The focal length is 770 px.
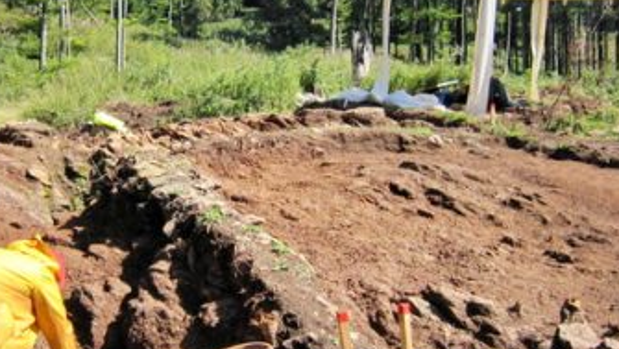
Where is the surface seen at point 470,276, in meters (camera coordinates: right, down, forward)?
(1.08, 0.70, 5.45)

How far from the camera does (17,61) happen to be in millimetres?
18258

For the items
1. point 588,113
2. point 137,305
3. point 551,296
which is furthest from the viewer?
point 588,113

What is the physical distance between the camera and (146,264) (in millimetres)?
5293

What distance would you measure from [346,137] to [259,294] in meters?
4.53

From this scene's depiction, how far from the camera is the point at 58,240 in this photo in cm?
591

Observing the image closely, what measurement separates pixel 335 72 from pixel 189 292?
11.7 metres

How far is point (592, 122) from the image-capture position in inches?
438

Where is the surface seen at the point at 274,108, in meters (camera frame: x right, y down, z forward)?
(-0.58, -1.07, 12.34)

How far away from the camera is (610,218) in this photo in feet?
22.8

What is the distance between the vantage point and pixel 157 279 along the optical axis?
4.75m

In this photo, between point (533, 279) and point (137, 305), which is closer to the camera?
point (137, 305)

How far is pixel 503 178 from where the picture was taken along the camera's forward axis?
7.70 metres

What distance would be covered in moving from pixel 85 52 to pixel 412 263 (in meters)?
20.4

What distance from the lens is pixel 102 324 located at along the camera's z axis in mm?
4704

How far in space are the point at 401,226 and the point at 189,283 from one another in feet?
6.45

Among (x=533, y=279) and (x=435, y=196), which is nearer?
(x=533, y=279)

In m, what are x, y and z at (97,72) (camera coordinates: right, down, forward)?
(-4.83, -2.32, 17.00)

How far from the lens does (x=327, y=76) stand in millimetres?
15163

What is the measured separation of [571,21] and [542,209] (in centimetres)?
3295

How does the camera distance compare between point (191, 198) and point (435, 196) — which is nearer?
point (191, 198)

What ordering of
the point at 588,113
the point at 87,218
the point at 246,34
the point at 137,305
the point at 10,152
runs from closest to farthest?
the point at 137,305
the point at 87,218
the point at 10,152
the point at 588,113
the point at 246,34

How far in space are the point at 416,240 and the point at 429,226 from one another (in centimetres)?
39
